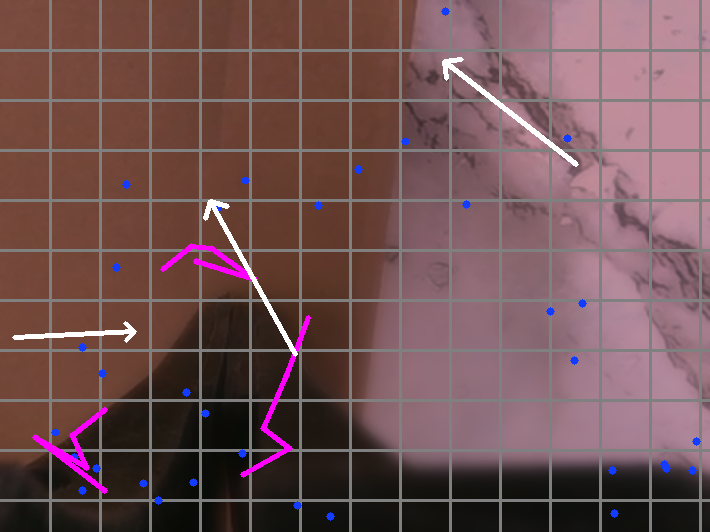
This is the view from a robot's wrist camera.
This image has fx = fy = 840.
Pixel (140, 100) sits 160 mm from the camera.
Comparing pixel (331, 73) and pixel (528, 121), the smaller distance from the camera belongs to pixel (331, 73).
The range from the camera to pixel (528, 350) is 188 mm.
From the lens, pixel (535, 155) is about 174 mm away.
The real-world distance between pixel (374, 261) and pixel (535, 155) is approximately 49 mm.
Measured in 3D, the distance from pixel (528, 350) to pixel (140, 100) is 99 mm.
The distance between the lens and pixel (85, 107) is 160 mm.
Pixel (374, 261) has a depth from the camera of 146 mm.
